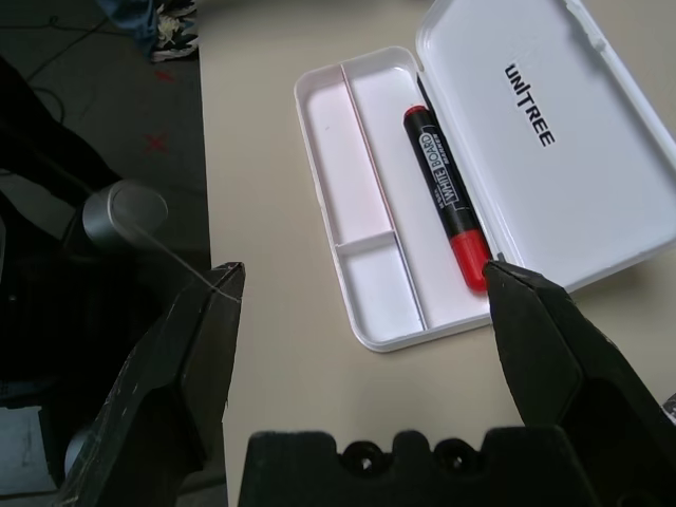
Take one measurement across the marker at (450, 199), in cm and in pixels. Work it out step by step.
Real span: about 1.5 cm
Edges: (436, 205), (462, 195)
Span in pixels = sqrt((462 - 436)^2 + (205 - 195)^2) = 28 px
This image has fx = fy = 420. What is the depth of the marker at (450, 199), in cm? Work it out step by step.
Distance from the camera = focal length * real span / span in pixels = 420 * 1.5 / 28 = 22.5 cm
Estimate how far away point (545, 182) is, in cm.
20.4
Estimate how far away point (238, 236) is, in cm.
27.5
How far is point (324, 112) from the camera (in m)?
0.293
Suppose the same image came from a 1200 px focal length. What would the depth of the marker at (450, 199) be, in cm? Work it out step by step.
Distance from the camera = focal length * real span / span in pixels = 1200 * 1.5 / 28 = 64.3 cm
